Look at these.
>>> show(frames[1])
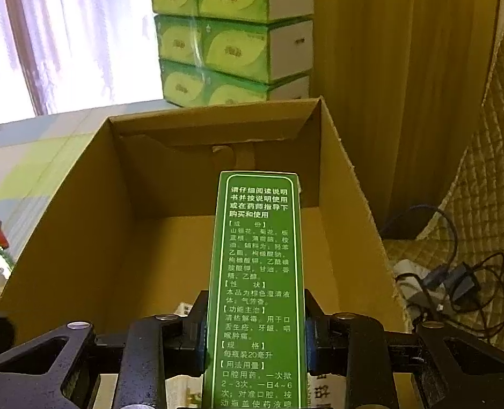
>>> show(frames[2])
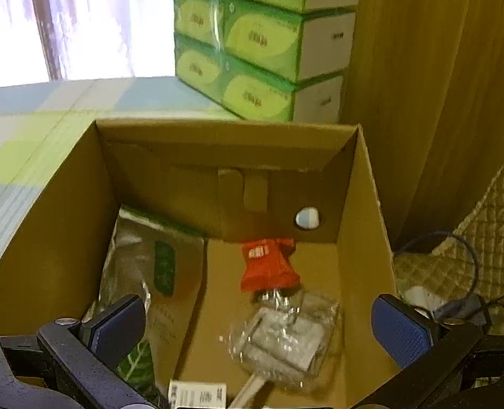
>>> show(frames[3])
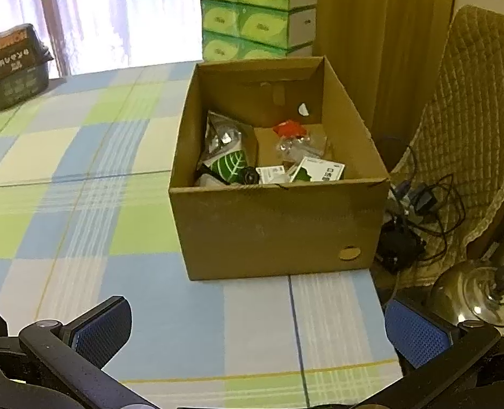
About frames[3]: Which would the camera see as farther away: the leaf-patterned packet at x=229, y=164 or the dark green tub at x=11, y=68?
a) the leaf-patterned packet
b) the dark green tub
b
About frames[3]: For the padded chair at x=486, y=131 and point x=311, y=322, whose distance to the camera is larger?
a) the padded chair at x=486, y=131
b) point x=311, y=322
a
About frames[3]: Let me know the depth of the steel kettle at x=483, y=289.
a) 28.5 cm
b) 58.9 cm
b
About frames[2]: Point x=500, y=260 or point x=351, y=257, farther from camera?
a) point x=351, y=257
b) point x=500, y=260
b
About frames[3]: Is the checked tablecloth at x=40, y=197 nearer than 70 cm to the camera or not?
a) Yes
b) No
a
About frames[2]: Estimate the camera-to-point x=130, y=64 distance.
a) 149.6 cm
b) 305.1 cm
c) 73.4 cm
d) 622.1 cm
a
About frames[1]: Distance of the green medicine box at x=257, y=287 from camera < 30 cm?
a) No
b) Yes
b
